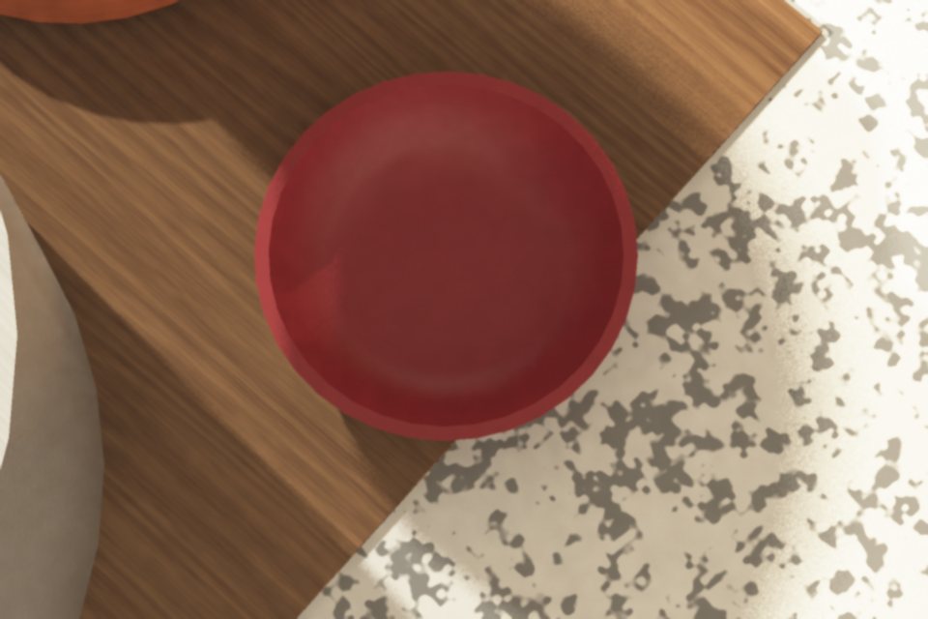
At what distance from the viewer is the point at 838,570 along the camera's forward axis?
1.634 ft

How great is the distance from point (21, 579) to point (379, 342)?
0.11 meters

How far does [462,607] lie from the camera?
49.6cm

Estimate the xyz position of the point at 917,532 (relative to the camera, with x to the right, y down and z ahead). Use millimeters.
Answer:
(97, 47, 500)

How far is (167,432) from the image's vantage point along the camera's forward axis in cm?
50.4

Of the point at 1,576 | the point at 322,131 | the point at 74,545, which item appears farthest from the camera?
the point at 322,131

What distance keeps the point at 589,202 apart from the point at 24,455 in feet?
0.50

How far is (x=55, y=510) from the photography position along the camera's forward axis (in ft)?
1.45

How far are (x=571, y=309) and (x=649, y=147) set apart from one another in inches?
1.71

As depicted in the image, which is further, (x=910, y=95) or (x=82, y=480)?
(x=910, y=95)

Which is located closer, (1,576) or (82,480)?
(1,576)

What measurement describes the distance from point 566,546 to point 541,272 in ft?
0.20

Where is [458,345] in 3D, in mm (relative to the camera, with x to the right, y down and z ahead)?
(-1, 8, 504)

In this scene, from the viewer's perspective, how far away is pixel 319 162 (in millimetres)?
504

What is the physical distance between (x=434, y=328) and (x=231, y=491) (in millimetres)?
56

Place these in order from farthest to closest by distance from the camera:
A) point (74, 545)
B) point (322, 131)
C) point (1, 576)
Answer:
point (322, 131), point (74, 545), point (1, 576)

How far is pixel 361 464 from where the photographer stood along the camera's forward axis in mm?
502

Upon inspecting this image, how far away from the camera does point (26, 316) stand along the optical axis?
40.6 centimetres

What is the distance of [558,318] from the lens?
0.50m

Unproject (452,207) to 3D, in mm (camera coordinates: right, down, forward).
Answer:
(-2, -22, 512)

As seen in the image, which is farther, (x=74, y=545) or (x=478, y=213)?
(x=478, y=213)

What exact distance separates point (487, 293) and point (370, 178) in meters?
0.04

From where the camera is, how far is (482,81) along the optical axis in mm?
503
